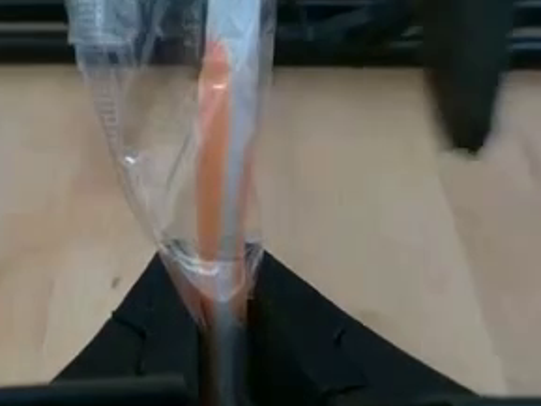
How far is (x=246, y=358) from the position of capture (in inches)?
3.53

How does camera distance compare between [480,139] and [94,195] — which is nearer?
[480,139]

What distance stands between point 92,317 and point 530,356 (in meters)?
0.225

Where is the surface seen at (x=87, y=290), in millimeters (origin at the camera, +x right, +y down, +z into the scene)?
(-102, 49, 329)

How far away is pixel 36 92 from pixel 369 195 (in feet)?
0.803

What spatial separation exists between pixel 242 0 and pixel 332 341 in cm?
4.4

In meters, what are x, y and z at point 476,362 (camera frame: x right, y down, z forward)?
(0.100, 0.079, 0.333)

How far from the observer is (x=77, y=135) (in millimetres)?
400

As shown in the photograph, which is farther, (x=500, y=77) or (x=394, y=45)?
(x=394, y=45)

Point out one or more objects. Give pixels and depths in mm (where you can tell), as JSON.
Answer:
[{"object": "clear wrapper", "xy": [199, 98]}, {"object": "wrapped toothbrush", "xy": [208, 275], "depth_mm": 84}]

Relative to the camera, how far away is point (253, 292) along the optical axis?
0.086m

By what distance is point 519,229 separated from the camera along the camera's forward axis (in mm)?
389

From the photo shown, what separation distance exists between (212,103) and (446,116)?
46mm

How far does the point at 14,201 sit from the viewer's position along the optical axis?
36.1 centimetres

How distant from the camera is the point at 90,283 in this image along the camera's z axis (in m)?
0.333

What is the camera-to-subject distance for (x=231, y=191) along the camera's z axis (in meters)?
0.083

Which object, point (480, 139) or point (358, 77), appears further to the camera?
point (358, 77)

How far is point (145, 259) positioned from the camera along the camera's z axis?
0.347 m
